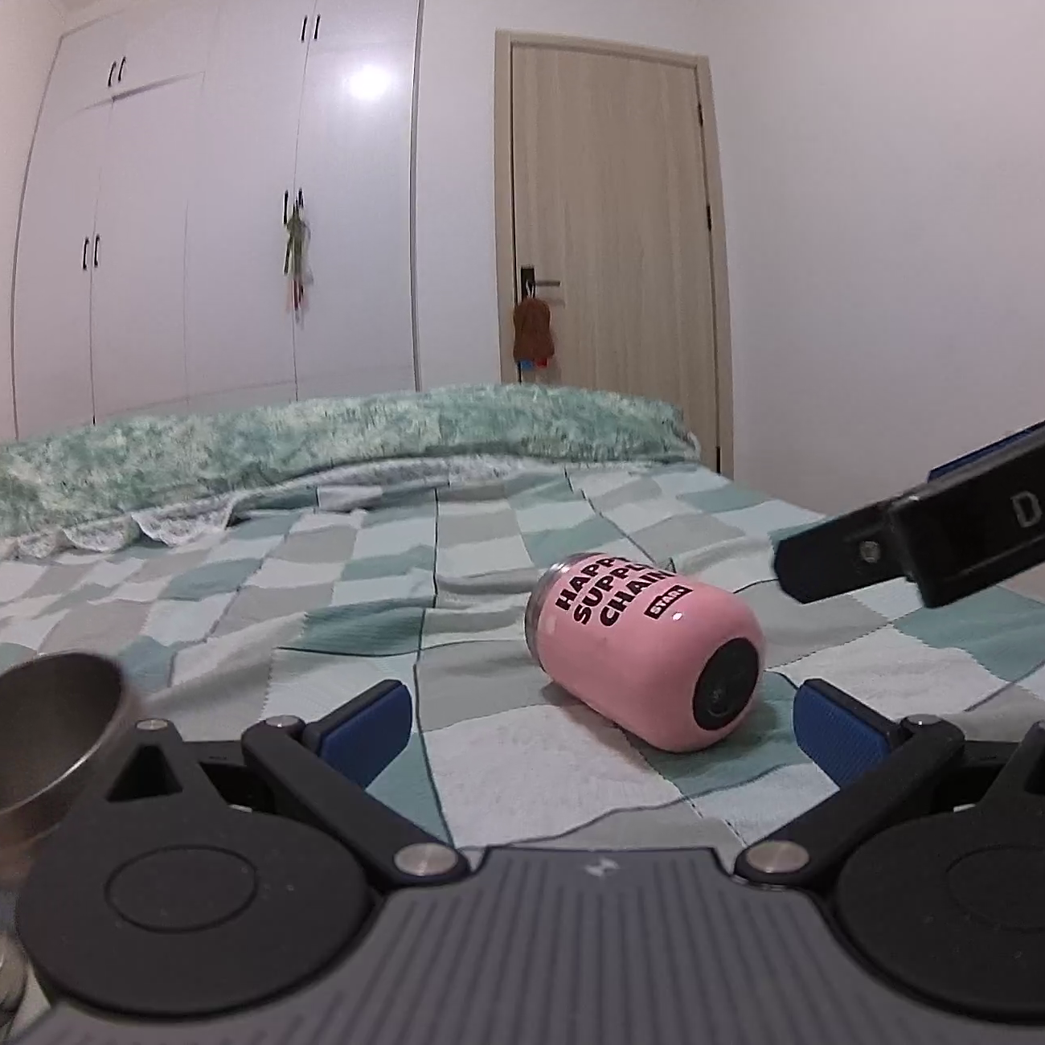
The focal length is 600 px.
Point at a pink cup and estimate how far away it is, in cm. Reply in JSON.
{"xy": [657, 651], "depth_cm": 25.0}
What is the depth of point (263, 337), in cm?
172.9
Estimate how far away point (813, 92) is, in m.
1.524
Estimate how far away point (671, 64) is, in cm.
192.2
